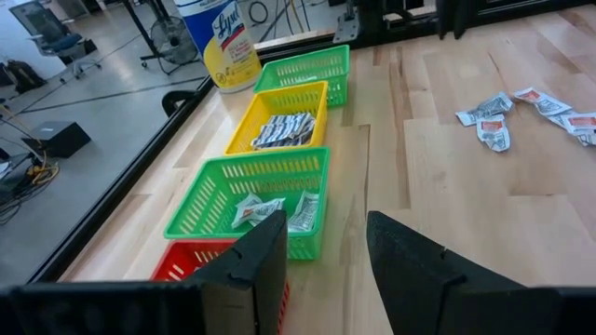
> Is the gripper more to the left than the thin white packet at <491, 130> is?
yes
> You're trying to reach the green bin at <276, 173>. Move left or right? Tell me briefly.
Left for the green bin at <276, 173>.
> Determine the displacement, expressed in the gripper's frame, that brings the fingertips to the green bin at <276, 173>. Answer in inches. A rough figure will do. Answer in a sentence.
It's 2 in to the left, 3 in down and 9 in forward.
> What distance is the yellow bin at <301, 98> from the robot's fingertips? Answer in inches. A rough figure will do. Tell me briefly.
15 in, roughly.
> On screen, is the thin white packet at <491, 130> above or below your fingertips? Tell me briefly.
In the frame, the thin white packet at <491, 130> is above the fingertips.
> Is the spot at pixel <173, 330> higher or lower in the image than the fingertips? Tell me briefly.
The spot at pixel <173, 330> is lower in the image.
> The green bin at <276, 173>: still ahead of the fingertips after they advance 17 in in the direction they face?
no
